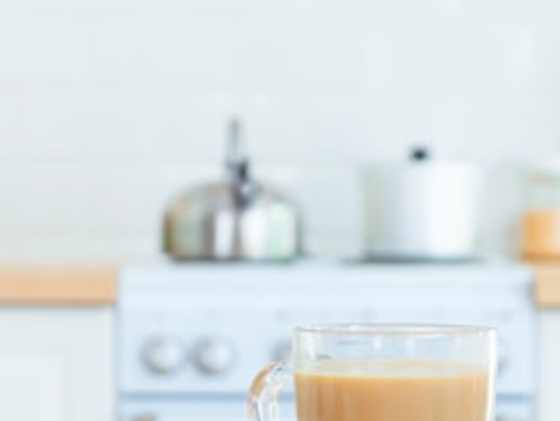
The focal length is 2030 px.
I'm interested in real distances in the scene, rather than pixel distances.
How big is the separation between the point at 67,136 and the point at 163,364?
34.0 inches

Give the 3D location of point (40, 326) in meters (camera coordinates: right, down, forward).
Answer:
(-0.34, 0.17, 2.93)

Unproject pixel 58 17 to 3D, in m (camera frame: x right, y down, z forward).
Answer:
(-0.39, -0.34, 3.67)

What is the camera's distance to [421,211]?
3.27 m

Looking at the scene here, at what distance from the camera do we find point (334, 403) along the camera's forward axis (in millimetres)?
1047

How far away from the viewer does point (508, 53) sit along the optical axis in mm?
3635

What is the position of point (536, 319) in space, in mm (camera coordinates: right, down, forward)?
(370, 157, 2921)

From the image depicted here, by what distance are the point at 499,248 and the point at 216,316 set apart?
0.87 m

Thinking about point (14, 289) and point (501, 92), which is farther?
point (501, 92)

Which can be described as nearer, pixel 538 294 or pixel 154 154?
pixel 538 294

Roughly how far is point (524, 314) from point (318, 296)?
299mm

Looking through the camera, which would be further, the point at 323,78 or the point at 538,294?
the point at 323,78

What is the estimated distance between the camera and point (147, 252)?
3.62 metres

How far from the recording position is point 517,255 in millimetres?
3585

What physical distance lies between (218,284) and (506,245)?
2.84ft

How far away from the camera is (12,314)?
116 inches

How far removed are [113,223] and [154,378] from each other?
0.78 meters

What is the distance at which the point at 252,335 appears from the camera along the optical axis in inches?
116

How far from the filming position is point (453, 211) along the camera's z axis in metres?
3.28

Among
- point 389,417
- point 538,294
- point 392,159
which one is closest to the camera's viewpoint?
point 389,417

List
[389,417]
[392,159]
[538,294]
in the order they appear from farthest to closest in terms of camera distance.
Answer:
[392,159], [538,294], [389,417]

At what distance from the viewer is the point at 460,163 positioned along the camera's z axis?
3466 millimetres

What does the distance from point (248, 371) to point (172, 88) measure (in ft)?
2.85
